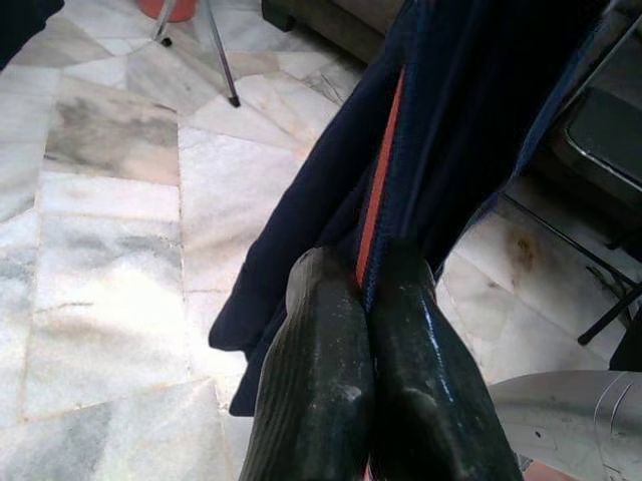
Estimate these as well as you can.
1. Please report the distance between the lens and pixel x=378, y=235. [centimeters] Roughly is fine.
The distance between the camera and pixel x=378, y=235 comes out to 7 centimetres.
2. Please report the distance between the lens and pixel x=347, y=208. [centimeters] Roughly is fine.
The distance between the camera and pixel x=347, y=208 comes out to 12 centimetres.
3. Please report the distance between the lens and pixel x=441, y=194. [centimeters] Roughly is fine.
The distance between the camera and pixel x=441, y=194 comes out to 11 centimetres.
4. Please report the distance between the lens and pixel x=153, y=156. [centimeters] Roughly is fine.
The distance between the camera and pixel x=153, y=156 comes out to 105 centimetres.
